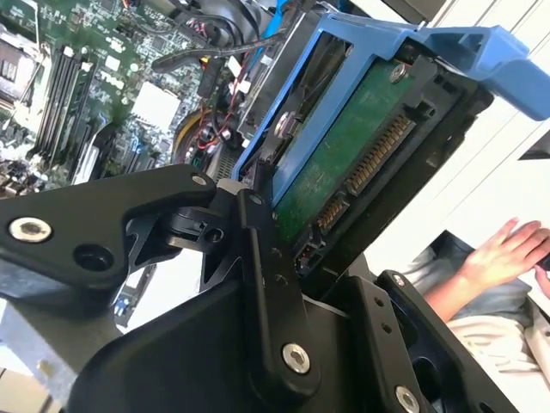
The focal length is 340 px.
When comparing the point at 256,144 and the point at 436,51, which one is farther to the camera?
the point at 256,144

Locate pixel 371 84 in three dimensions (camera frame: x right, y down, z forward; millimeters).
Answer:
(30, -37, 106)

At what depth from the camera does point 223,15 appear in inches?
14.09

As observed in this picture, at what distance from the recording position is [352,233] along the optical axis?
0.342 feet

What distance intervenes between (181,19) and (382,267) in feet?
1.49

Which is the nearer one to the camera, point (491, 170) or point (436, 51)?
point (436, 51)

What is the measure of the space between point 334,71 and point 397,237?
43.4 centimetres

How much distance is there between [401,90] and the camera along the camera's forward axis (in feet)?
0.30

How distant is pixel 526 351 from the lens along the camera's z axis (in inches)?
29.64

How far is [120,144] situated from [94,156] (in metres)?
0.07

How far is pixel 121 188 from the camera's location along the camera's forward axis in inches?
3.43

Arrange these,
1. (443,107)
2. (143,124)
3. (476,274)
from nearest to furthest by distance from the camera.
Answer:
1. (443,107)
2. (143,124)
3. (476,274)

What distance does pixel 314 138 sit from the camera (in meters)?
0.12

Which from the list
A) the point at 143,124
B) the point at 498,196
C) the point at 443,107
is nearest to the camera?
the point at 443,107

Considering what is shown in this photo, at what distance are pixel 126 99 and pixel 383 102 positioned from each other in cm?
37.3

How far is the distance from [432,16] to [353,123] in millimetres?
171

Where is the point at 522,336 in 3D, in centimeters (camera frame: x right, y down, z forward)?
(57.4, 30.3, 77.5)

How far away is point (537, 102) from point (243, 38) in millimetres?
350

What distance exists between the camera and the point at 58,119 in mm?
393

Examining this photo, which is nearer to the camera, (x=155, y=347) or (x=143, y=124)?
(x=155, y=347)

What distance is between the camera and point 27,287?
6.1cm

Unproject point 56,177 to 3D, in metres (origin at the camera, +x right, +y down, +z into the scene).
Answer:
(-0.281, -0.035, 0.436)

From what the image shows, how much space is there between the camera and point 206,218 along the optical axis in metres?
0.10
